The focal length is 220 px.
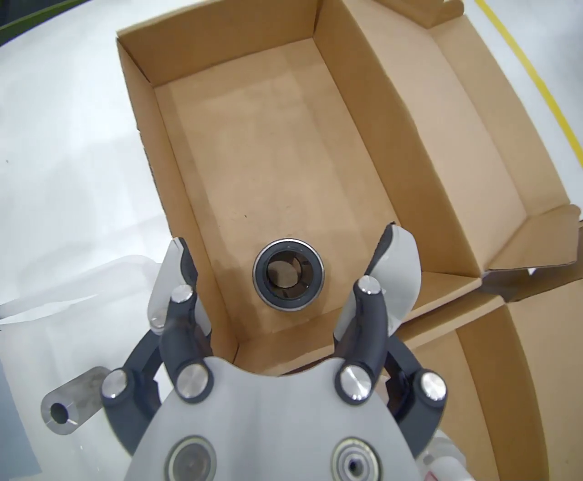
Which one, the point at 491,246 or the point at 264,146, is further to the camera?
the point at 264,146

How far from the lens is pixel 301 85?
0.244 meters

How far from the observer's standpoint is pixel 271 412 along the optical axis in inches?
2.02

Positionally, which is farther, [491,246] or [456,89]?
[456,89]

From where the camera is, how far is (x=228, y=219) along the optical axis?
22.6cm

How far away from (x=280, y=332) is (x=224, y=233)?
11.2cm

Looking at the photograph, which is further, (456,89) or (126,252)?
(456,89)

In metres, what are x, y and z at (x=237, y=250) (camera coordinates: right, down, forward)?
(-0.046, 0.018, 0.222)

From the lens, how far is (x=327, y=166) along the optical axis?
0.763 feet

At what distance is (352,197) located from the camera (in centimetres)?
22.9

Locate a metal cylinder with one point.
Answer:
(69, 406)

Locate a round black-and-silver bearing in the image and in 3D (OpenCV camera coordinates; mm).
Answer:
[289, 274], at (7, 42, 214)

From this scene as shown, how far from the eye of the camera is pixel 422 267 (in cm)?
21.6

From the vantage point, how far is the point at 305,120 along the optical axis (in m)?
0.239

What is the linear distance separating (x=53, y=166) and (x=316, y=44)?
0.338m

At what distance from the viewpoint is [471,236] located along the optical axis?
0.160 meters

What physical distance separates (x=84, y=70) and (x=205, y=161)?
0.673ft

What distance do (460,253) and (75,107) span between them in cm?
43.0

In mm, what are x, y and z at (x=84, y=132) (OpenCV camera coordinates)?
(-226, -114, 238)
